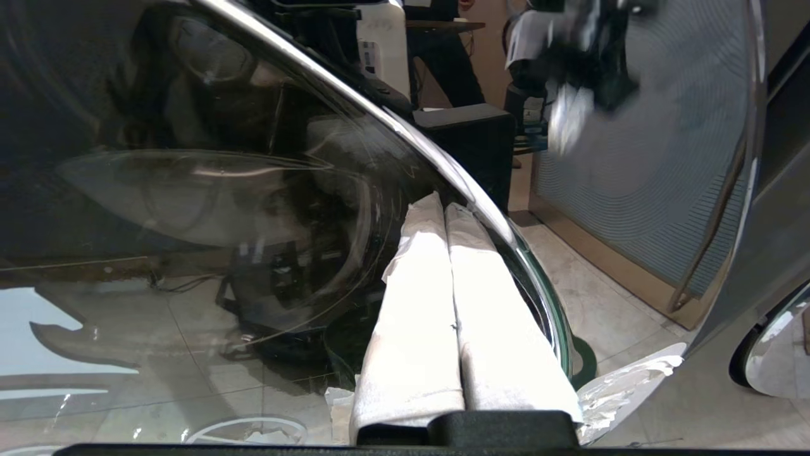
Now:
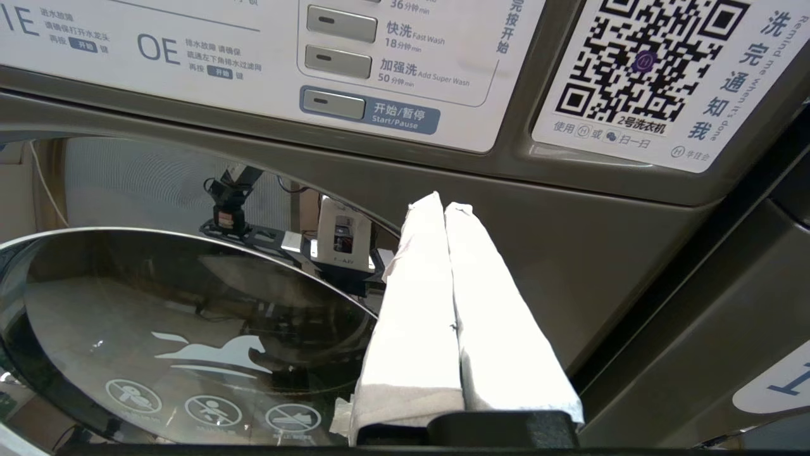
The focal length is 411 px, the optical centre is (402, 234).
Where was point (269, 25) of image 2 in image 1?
out of view
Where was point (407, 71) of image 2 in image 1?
out of view
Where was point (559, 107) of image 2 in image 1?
out of view
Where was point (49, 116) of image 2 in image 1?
out of view
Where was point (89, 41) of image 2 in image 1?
out of view
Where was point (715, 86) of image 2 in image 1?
out of view
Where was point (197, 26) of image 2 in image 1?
out of view
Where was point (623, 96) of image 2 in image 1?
out of view
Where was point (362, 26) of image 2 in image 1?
out of view
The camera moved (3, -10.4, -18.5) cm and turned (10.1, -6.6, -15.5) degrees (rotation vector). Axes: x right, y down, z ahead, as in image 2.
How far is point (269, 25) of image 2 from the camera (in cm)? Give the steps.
Match in image 1: out of view, so can't triangulate
Estimated depth ~ 16.7 cm
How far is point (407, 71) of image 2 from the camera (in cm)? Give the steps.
Match in image 1: out of view, so can't triangulate
Estimated depth ~ 17.9 cm
